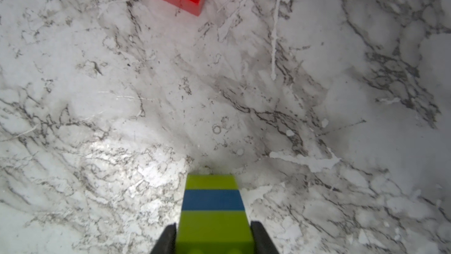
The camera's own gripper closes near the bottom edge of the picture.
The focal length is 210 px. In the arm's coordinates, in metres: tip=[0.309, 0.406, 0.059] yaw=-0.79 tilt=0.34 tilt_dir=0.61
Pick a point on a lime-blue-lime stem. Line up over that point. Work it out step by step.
Lime-blue-lime stem: at (213, 200)
Going straight down, the gripper lands at: (212, 238)
Offset right in the picture ≈ 0.001 m
Offset up in the picture ≈ 0.011 m
Picture right, in the arm's axes = (cos(yaw), sin(yaw)) = (cos(-0.79), sin(-0.79)) = (0.704, -0.710)
Picture up, in the arm's axes = (-sin(yaw), cos(yaw)) = (0.710, 0.704)
Move = offset right · picture right + offset up · picture up = 0.001 · (0.704, -0.710) + 0.011 · (0.710, 0.704) = (0.009, 0.007) m
Target = tip + move = (0.309, 0.406) + (0.009, 0.007) = (0.318, 0.413) m
Length of the move = √(0.009² + 0.007²) = 0.011 m
Lined up already (within 0.02 m)? 0.011 < 0.02, so yes
